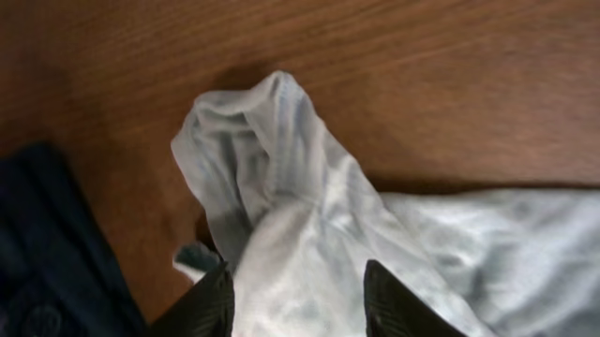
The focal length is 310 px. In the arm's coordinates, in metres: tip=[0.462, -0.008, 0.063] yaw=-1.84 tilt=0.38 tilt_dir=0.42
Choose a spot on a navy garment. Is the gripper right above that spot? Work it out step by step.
Navy garment: at (66, 298)
Spot straight below the gripper: (325, 223)
Error right in the picture: about -0.130 m
Error up in the picture: about -0.043 m
Picture right, in the arm's axes = (cos(yaw), sin(yaw)) = (cos(-1.84), sin(-1.84)) = (-0.266, -0.964)
Picture up, in the arm's axes = (-sin(yaw), cos(yaw)) = (0.964, -0.266)
Move = error right * picture right + error up * picture up = -0.130 * (-0.266, -0.964) + (-0.043) * (0.964, -0.266) = (-0.007, 0.137) m
Target = tip + move = (0.462, -0.008) + (-0.007, 0.137) = (0.455, 0.129) m
Length of the move = sqrt((-0.007)^2 + 0.137^2) = 0.137 m
Lined up (within 0.02 m)? 0.137 >= 0.02, so no
